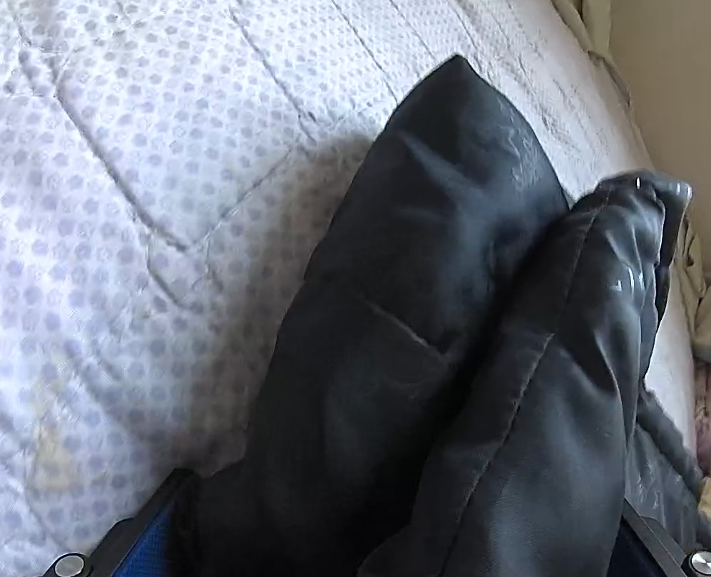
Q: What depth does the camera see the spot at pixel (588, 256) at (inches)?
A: 3.6 in or so.
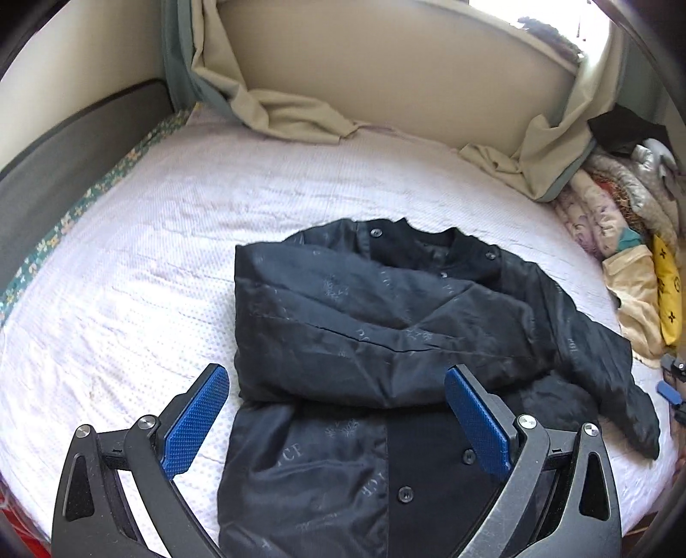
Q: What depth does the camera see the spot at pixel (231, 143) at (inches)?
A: 22.4 in or so.
